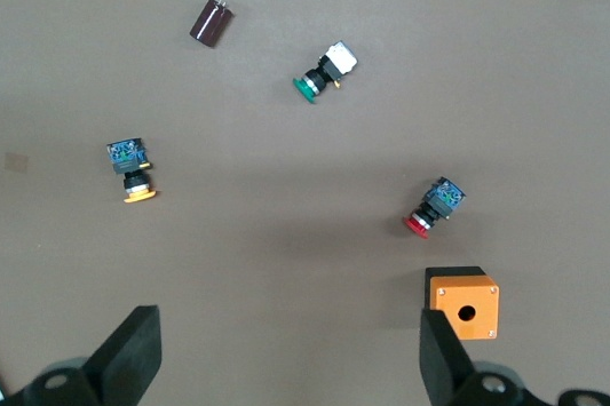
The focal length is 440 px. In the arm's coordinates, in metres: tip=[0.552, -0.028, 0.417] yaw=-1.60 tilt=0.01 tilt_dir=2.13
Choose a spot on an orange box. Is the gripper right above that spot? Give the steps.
Orange box: at (461, 292)
Going straight down, the gripper lands at: (314, 164)
Offset right in the picture ~ 0.180 m
Offset up in the picture ~ -0.155 m
Picture right, in the arm's axes = (cos(yaw), sin(yaw)) = (cos(-1.60), sin(-1.60)) = (-0.029, -1.000)
Picture up, in the arm's axes = (-sin(yaw), cos(yaw)) = (1.000, -0.029)
Move = offset right * picture right + offset up * picture up = 0.180 * (-0.029, -1.000) + (-0.155) * (1.000, -0.029) = (-0.160, -0.176) m
Target = tip + move = (0.552, -0.028) + (-0.160, -0.176) = (0.392, -0.204) m
Distance to move = sqrt((-0.160)**2 + (-0.176)**2) = 0.238 m
Lined up (within 0.02 m)? 0.238 >= 0.02, so no
